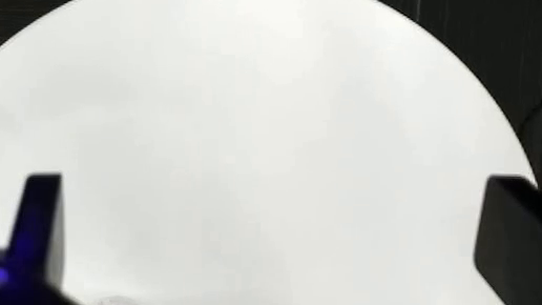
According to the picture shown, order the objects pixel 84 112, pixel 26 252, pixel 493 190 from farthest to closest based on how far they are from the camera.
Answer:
pixel 84 112 > pixel 493 190 > pixel 26 252

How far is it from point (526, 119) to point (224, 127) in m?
1.048

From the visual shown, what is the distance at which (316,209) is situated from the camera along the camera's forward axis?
696 millimetres

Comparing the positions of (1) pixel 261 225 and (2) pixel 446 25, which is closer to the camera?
(1) pixel 261 225

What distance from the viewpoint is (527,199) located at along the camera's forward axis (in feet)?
0.509

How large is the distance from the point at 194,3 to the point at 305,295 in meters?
0.274

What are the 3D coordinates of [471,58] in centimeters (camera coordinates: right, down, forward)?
(36.3, -17.7, 152.7)

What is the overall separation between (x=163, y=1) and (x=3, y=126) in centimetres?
17.0

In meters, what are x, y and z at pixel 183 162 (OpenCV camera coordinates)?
(-0.075, 0.009, 0.659)

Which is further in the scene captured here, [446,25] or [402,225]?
[446,25]

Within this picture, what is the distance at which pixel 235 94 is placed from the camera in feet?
2.168

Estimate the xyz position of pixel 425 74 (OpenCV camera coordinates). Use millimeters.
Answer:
(131, -69, 706)

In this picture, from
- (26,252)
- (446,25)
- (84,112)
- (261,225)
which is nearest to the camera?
(26,252)

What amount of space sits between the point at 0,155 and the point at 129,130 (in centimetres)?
11.1

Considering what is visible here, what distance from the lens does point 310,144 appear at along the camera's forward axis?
2.247 ft

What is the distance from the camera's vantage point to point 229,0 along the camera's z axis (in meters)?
0.648

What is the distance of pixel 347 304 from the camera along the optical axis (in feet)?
2.354

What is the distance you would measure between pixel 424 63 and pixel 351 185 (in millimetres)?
124

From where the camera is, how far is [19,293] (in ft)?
0.357

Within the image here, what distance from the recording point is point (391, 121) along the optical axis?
2.300 ft

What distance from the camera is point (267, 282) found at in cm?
69.6

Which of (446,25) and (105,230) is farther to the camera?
(446,25)

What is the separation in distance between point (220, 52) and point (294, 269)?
0.203 meters
